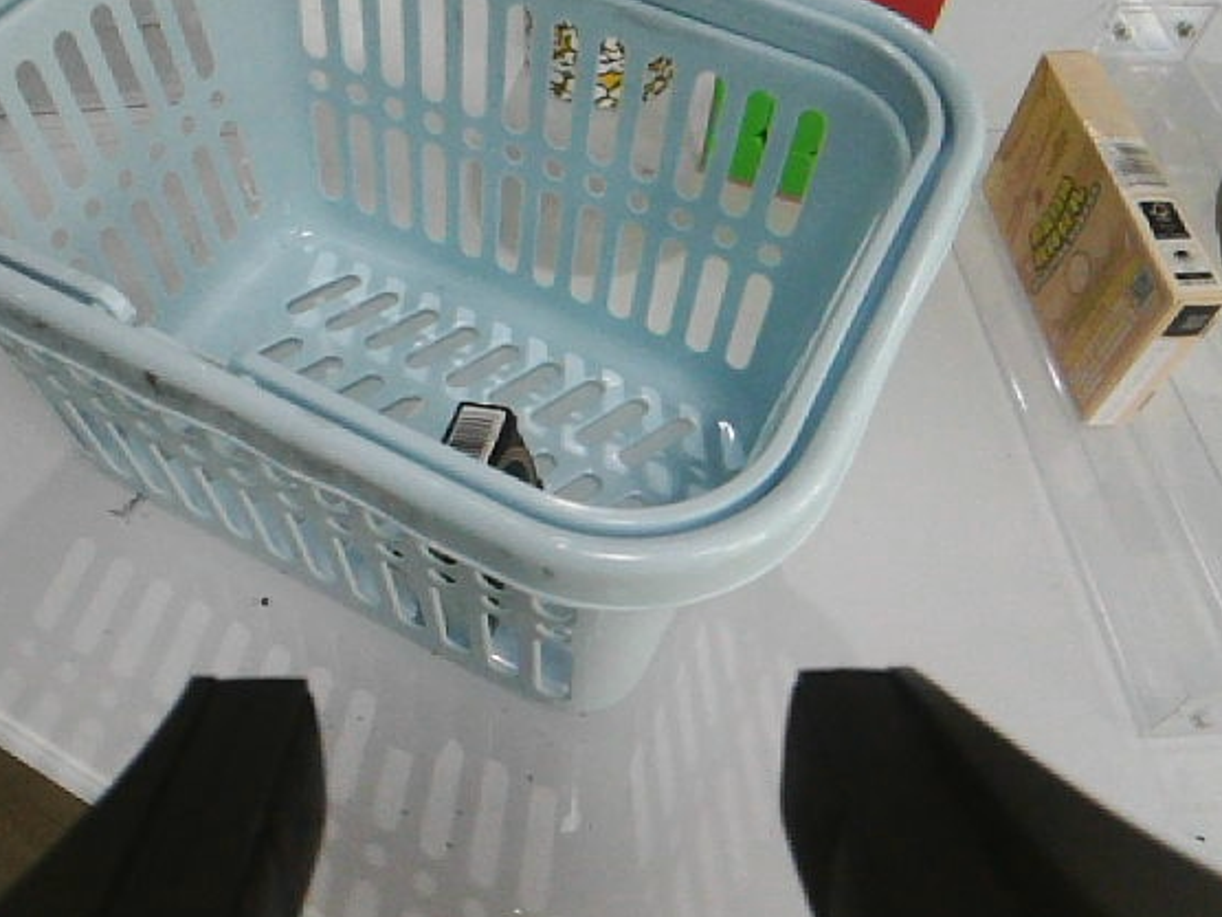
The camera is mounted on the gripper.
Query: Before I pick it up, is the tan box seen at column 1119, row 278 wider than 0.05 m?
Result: yep
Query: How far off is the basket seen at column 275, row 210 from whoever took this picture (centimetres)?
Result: about 51.5 cm
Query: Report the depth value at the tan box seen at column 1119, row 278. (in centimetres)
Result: about 45.3 cm
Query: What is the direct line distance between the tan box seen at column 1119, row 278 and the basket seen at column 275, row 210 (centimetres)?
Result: about 37.3 cm
